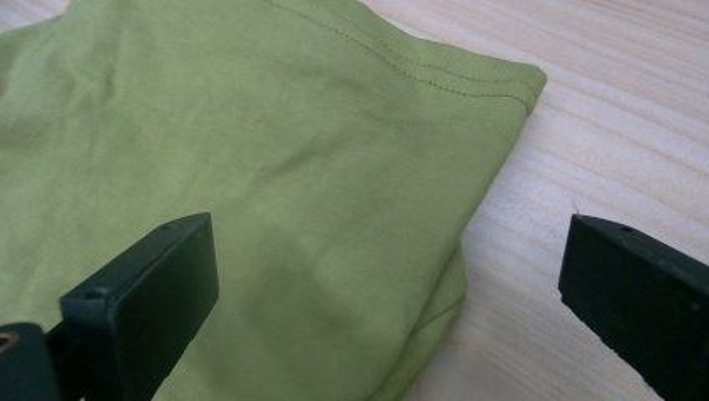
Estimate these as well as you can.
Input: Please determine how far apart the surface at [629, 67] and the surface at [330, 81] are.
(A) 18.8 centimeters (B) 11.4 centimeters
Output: B
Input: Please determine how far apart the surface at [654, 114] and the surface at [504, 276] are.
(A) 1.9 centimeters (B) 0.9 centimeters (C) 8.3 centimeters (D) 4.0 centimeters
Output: C
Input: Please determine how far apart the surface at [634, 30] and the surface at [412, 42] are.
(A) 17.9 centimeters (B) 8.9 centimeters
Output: B
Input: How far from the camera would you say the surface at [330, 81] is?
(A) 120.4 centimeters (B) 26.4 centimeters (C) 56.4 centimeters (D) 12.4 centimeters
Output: D
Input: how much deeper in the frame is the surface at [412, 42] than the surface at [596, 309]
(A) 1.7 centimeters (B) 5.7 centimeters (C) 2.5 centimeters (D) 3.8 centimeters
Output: B
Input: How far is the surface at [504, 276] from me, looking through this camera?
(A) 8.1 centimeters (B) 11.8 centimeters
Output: B
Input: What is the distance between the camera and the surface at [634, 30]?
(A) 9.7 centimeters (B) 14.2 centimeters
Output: B
